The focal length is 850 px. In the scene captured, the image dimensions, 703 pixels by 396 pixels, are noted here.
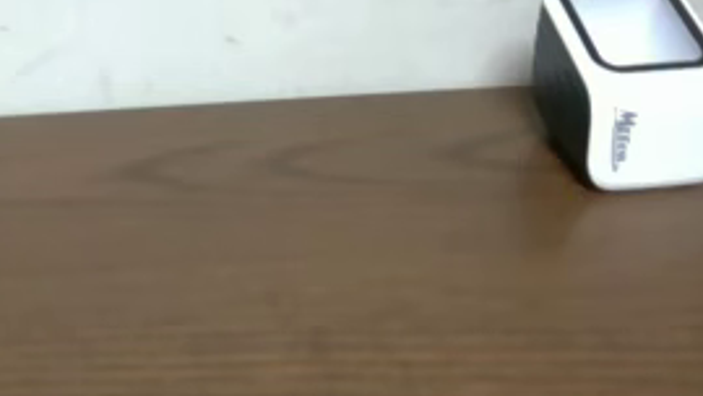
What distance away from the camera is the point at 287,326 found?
0.382m

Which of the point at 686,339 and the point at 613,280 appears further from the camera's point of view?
the point at 613,280

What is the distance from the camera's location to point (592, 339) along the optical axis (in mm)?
380

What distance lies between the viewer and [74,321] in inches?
14.87

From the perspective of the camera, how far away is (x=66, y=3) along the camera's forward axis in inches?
21.61

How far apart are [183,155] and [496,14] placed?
239mm

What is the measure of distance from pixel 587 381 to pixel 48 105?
0.404 metres

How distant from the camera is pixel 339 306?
0.395 meters

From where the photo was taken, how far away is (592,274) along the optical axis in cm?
42.6

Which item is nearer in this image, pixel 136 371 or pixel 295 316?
pixel 136 371

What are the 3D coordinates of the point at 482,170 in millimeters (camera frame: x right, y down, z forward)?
(77, -15, 518)

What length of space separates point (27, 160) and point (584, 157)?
0.333 m

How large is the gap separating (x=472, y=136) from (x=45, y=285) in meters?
0.286

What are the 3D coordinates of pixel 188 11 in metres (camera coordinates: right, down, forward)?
(-0.108, -0.122, 0.567)

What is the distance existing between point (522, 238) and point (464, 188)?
0.187 feet

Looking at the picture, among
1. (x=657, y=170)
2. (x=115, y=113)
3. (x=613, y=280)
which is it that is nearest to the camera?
(x=613, y=280)

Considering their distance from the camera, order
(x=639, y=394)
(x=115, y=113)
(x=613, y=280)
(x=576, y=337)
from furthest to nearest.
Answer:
(x=115, y=113)
(x=613, y=280)
(x=576, y=337)
(x=639, y=394)

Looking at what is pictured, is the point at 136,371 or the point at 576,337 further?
the point at 576,337

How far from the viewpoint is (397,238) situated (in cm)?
45.0

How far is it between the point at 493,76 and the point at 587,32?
0.425 ft

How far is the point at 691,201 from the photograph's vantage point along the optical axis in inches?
19.35

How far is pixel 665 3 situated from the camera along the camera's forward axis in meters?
0.529

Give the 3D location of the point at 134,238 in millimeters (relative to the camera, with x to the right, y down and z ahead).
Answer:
(-116, 22, 443)
